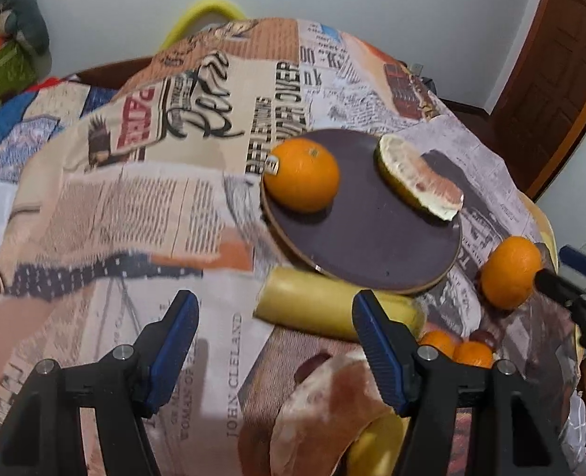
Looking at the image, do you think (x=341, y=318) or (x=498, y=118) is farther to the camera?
(x=498, y=118)

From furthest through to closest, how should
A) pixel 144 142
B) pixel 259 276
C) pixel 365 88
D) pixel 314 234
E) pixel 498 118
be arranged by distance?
pixel 498 118 → pixel 365 88 → pixel 144 142 → pixel 314 234 → pixel 259 276

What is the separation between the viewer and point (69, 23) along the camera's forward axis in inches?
30.07

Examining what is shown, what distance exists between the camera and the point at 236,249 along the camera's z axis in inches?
8.30

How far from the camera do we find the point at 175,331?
0.287ft

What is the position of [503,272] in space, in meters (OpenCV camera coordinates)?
(0.174, 0.031, 0.192)

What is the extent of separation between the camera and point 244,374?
157 mm

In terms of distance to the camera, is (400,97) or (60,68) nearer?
(400,97)

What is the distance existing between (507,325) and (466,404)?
8.16 inches

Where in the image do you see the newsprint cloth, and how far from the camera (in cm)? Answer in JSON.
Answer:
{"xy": [181, 210], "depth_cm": 21.8}

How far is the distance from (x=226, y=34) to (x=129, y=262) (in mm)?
523

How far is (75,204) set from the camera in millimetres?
222

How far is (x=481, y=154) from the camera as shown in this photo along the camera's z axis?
14.69 inches

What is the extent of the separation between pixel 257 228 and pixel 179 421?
0.151 meters

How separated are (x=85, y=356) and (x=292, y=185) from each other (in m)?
0.189

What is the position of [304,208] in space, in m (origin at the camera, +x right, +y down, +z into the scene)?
(0.009, -0.023, 0.224)

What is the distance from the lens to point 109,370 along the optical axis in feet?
0.203

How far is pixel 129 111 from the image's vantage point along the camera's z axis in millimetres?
292
